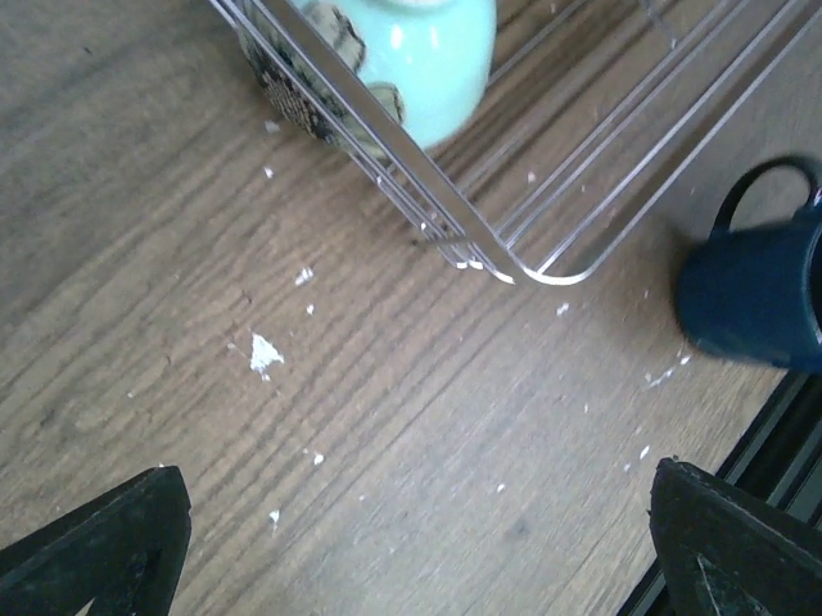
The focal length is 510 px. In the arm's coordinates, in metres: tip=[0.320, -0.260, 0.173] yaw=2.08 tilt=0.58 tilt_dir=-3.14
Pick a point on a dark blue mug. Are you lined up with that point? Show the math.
Dark blue mug: at (749, 288)
Spot straight below the gripper: (321, 403)
Offset right in the image ≈ 0.219 m
Offset up in the image ≈ 0.056 m
Image right, in the arm's axes = (cos(yaw), sin(yaw)) = (cos(2.08), sin(2.08)) = (-0.487, 0.873)
Image up, in the arm's axes = (-sin(yaw), cos(yaw)) = (-0.873, -0.487)
Move = offset right · image right + offset up · image up = 0.219 · (-0.487, 0.873) + 0.056 · (-0.873, -0.487) = (-0.156, 0.164) m
New position = tip + move = (0.320, -0.260) + (-0.156, 0.164) = (0.164, -0.096) m
Distance to move = √((-0.156)² + 0.164²) = 0.226 m
Lined up (within 0.02 m)? 0.226 ≥ 0.02, so no
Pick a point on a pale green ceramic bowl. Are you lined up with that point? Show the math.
Pale green ceramic bowl: at (429, 45)
Spot straight below the gripper: (321, 403)
Offset right in the image ≈ 0.030 m
Offset up in the image ≈ 0.140 m
Image right, in the arm's axes = (cos(yaw), sin(yaw)) = (cos(2.08), sin(2.08)) = (-0.487, 0.873)
Image up, in the arm's axes = (-sin(yaw), cos(yaw)) = (-0.873, -0.487)
Move = offset right · image right + offset up · image up = 0.030 · (-0.487, 0.873) + 0.140 · (-0.873, -0.487) = (-0.137, -0.042) m
New position = tip + move = (0.320, -0.260) + (-0.137, -0.042) = (0.183, -0.302) m
Distance to move = √((-0.137)² + (-0.042)²) = 0.143 m
Lined up (within 0.02 m)? 0.143 ≥ 0.02, so no
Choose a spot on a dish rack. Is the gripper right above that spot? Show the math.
Dish rack: at (609, 93)
Spot straight below the gripper: (321, 403)
Offset right in the image ≈ 0.175 m
Offset up in the image ≈ 0.182 m
Image right, in the arm's axes = (cos(yaw), sin(yaw)) = (cos(2.08), sin(2.08)) = (-0.487, 0.873)
Image up, in the arm's axes = (-sin(yaw), cos(yaw)) = (-0.873, -0.487)
Move = offset right · image right + offset up · image up = 0.175 · (-0.487, 0.873) + 0.182 · (-0.873, -0.487) = (-0.244, 0.064) m
New position = tip + move = (0.320, -0.260) + (-0.244, 0.064) = (0.076, -0.196) m
Distance to move = √((-0.244)² + 0.064²) = 0.252 m
Lined up (within 0.02 m)? 0.252 ≥ 0.02, so no
